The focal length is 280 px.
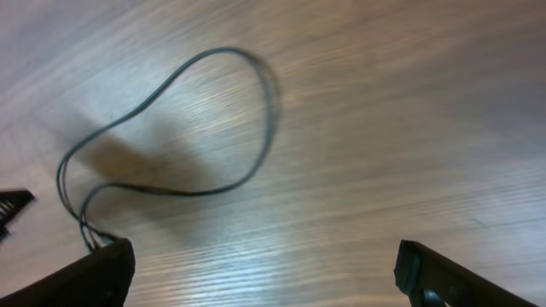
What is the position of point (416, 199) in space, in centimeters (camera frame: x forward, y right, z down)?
(26.4, 14.0, 4.4)

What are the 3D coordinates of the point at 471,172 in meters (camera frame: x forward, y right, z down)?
(0.246, 0.180, 0.018)

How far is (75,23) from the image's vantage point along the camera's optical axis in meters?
0.315

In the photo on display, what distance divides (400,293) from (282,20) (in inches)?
11.97

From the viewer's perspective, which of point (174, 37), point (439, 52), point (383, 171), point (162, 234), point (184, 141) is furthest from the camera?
point (162, 234)

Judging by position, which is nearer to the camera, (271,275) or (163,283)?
(271,275)

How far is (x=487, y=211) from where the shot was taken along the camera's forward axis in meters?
0.250

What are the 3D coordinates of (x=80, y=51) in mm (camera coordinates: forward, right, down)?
(322, -223, -119)

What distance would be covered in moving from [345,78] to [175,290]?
1.141 ft

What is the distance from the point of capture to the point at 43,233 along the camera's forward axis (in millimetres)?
420

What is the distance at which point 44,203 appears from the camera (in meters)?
0.403

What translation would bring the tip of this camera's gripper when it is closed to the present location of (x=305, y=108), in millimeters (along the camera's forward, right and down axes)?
(175, 35, -78)

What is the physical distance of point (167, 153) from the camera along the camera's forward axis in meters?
0.325

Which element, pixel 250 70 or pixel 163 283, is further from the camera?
pixel 163 283

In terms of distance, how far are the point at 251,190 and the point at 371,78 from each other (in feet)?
0.550

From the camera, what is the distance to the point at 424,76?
236 millimetres

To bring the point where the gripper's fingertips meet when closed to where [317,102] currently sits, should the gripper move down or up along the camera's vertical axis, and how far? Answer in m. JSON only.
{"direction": "up", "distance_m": 0.083}

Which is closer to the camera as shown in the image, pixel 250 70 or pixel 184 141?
pixel 250 70

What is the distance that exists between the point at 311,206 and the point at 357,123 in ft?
0.325

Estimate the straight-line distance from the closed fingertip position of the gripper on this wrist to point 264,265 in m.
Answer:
0.255

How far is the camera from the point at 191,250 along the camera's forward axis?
35.1 centimetres

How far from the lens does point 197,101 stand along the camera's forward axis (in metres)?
0.298

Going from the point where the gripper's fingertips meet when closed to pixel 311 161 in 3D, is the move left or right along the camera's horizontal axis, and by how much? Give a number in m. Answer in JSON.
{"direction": "right", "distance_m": 0.042}

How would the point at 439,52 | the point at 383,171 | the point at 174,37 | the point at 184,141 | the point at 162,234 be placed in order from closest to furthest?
the point at 439,52, the point at 383,171, the point at 174,37, the point at 184,141, the point at 162,234

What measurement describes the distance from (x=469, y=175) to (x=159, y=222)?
346 mm

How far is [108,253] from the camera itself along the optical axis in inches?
3.15

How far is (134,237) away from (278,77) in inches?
11.35
